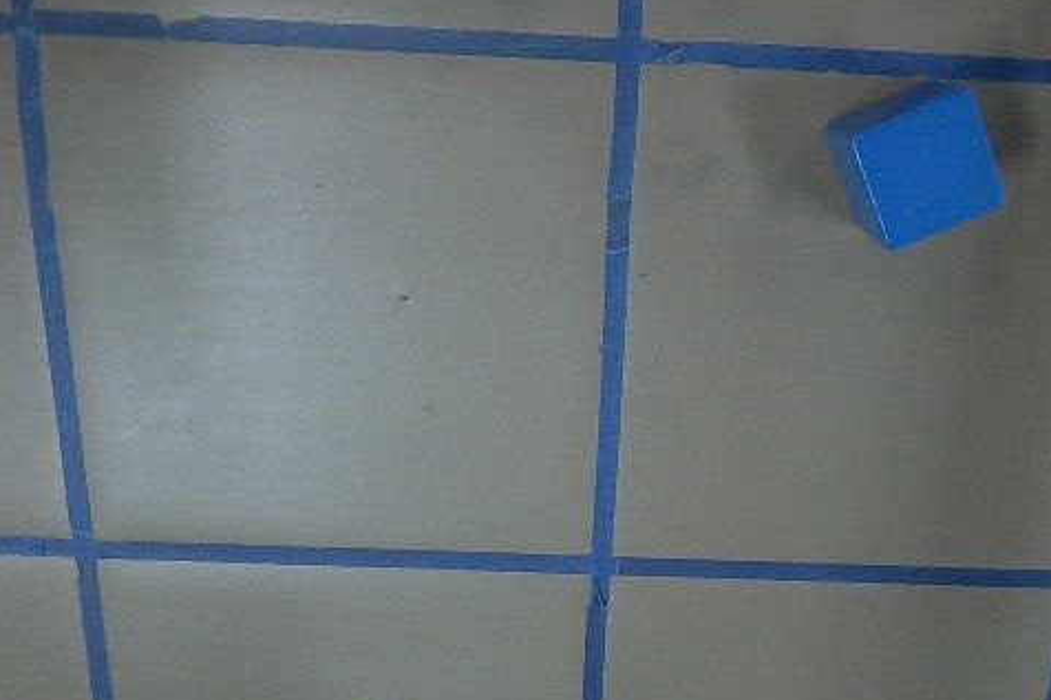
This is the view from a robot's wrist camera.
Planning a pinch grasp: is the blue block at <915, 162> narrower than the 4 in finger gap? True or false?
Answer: true
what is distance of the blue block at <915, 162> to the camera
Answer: approximately 0.389 m
